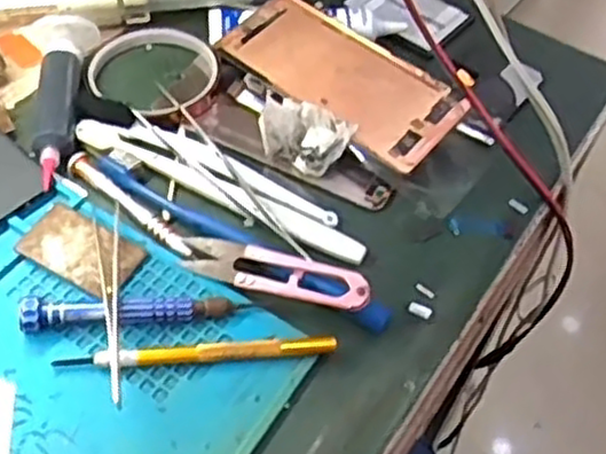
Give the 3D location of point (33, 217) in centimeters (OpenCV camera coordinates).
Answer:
(-14.9, -0.6, 43.4)

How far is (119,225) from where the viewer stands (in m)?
0.434

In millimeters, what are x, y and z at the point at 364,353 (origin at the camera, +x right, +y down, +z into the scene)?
(31, 63, 406)

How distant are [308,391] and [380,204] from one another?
12.6 centimetres

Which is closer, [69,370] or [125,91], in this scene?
[69,370]

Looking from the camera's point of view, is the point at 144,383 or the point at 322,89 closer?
the point at 144,383

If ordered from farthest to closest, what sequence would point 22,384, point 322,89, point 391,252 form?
point 322,89 → point 391,252 → point 22,384

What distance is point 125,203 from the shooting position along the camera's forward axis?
44.3cm

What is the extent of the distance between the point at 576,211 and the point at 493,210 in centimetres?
132.6

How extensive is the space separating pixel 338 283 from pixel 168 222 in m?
0.103

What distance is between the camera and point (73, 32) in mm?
513

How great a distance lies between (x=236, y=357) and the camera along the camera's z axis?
0.390 meters

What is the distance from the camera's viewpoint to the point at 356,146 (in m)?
0.472

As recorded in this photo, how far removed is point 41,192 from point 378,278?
0.193 meters

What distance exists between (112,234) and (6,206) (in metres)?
0.062

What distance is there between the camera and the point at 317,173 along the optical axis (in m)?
0.468

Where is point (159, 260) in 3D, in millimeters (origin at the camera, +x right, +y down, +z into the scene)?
(-77, 18, 426)

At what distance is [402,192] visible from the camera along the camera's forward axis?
45.9 centimetres

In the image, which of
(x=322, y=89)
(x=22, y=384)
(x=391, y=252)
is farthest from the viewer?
(x=322, y=89)

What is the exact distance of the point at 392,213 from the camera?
0.462 meters

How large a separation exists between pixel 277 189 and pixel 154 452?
0.166m

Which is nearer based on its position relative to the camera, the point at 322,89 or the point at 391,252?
the point at 391,252

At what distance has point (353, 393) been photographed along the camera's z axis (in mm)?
394
